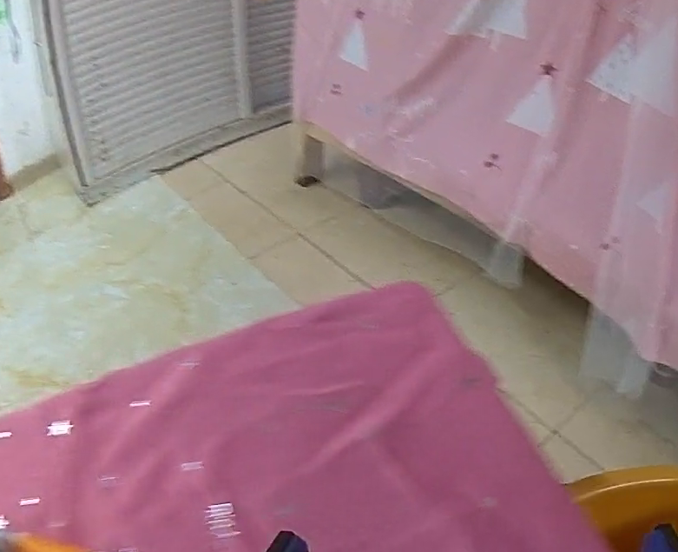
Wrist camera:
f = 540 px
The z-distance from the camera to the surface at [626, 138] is 968 mm.
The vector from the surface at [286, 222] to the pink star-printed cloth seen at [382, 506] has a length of 1578 mm.
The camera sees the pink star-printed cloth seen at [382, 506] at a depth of 234 mm.
